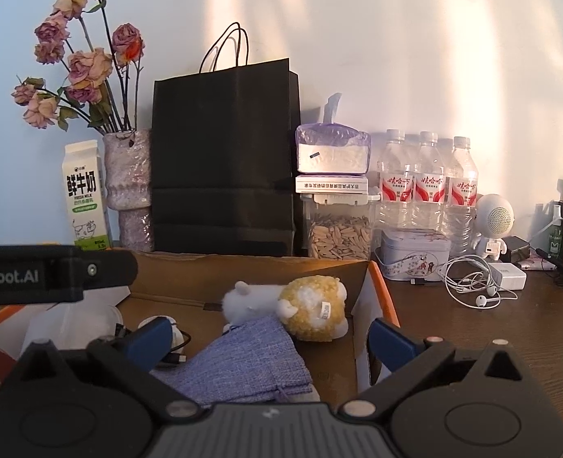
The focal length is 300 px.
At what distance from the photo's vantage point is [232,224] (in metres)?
0.485

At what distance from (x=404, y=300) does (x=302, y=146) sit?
0.249 meters

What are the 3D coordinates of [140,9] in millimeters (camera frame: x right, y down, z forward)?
(-323, -525, 514)

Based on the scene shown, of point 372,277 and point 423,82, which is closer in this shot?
point 372,277

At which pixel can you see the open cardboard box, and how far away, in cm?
(255, 276), 32.9 cm

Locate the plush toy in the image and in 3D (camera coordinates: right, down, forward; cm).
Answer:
[303, 305], at (1.7, 5.6, 21.9)

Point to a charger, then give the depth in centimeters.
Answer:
(509,274), 36.2 centimeters

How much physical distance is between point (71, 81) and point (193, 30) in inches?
10.89

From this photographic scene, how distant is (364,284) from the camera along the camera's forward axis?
12.04 inches

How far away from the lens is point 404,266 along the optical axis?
1.366 feet

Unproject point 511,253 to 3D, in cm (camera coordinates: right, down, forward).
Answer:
(43.2, 3.8, 44.6)

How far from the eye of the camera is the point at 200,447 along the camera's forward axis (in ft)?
0.135

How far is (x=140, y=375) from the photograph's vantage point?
0.206 feet

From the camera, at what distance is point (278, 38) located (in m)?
0.496

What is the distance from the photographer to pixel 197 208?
0.493m

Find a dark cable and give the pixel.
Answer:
[177,356]

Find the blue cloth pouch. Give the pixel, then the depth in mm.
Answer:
(246,366), 188 mm

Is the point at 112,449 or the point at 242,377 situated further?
the point at 242,377

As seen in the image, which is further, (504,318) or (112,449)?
(504,318)

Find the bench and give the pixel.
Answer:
(474, 346)

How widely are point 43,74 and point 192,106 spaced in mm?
642

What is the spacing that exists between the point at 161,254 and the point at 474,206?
1.690 feet

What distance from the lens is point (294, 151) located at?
437 mm
